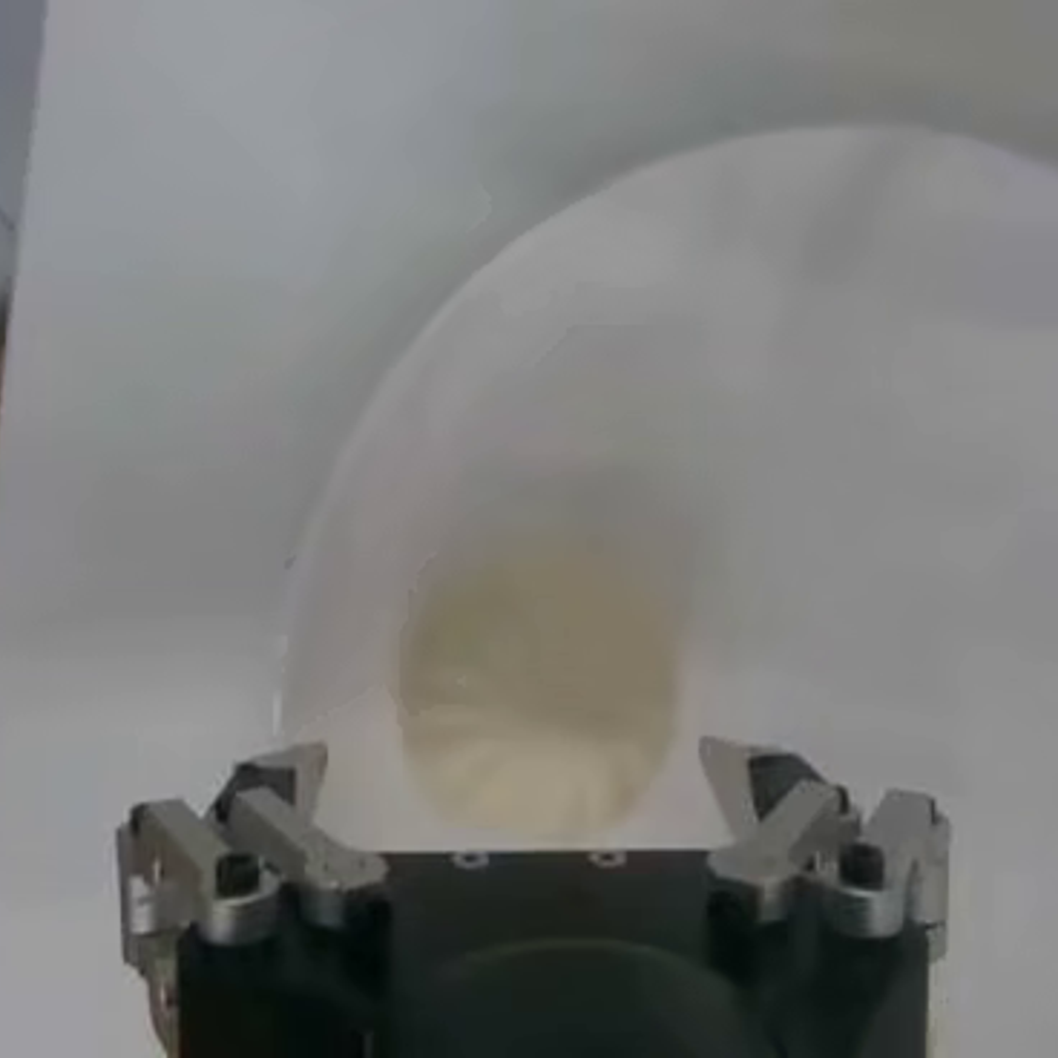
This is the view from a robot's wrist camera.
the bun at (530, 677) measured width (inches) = 3
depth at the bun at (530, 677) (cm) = 27
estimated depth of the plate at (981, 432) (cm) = 28
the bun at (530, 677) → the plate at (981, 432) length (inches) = 6
